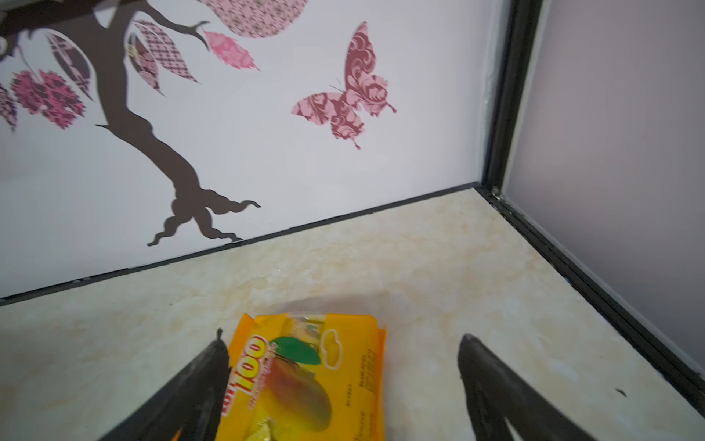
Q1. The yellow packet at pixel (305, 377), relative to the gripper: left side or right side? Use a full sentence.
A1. The side of the gripper that the yellow packet at pixel (305, 377) is on is the left.

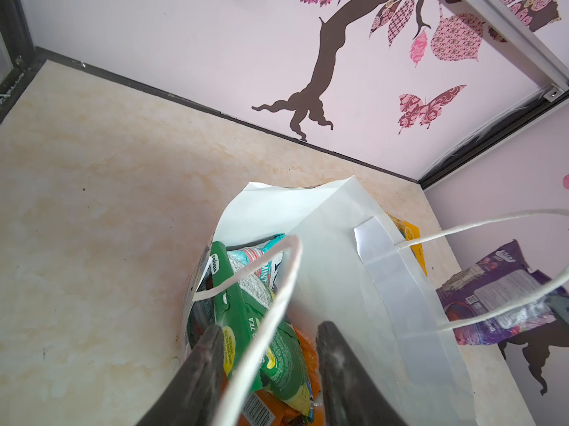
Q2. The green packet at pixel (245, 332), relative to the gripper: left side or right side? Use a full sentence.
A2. The side of the gripper that the green packet at pixel (245, 332) is on is the left.

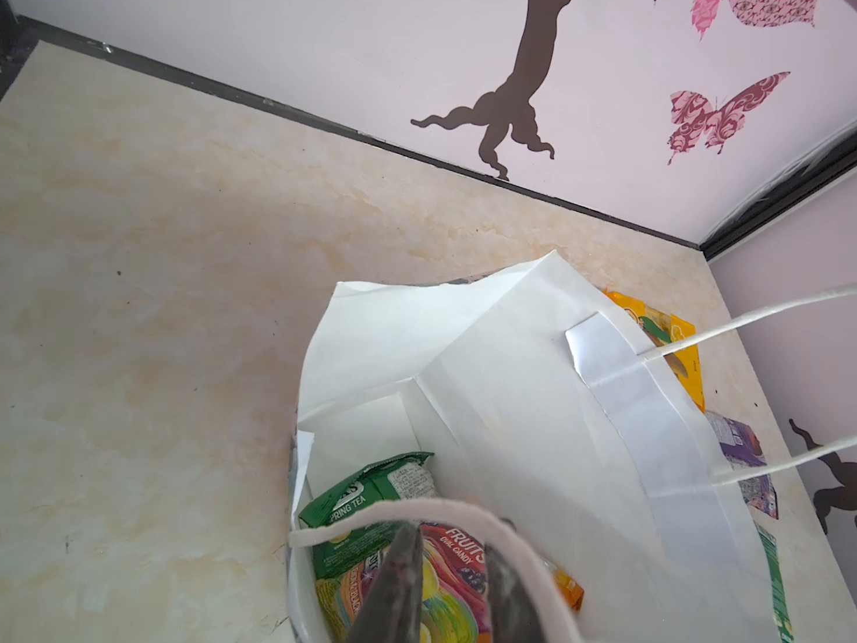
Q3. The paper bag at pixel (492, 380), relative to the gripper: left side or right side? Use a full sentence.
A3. The side of the gripper that the paper bag at pixel (492, 380) is on is the right.

